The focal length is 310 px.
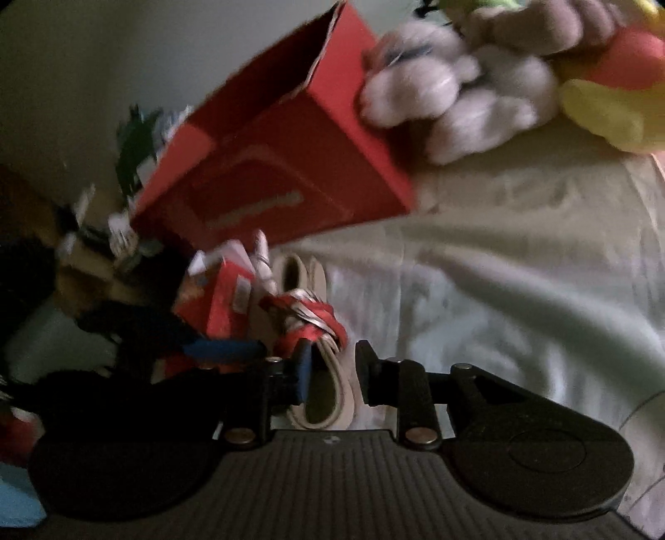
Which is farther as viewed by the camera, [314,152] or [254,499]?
[314,152]

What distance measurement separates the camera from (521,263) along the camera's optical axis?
6.38 inches

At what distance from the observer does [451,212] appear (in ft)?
0.682

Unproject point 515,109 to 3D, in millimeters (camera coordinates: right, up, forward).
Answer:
(113, 98, 150)

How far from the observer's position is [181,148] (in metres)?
0.364

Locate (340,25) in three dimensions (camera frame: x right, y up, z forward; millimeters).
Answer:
(6, 193, 192)

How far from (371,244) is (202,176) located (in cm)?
14.2

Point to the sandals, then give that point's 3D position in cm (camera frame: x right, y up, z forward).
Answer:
(328, 324), at (-0.3, -3.5, 19.0)

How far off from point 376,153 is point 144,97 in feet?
3.205

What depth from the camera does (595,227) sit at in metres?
0.138

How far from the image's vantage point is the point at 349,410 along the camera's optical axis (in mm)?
178

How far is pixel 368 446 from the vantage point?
0.052 meters

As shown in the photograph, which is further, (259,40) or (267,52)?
(259,40)

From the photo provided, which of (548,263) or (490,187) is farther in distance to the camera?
(490,187)

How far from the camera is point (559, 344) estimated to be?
130 mm

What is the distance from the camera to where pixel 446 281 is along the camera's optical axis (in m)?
0.190

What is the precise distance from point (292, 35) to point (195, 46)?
1.856ft

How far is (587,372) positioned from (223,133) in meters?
0.478
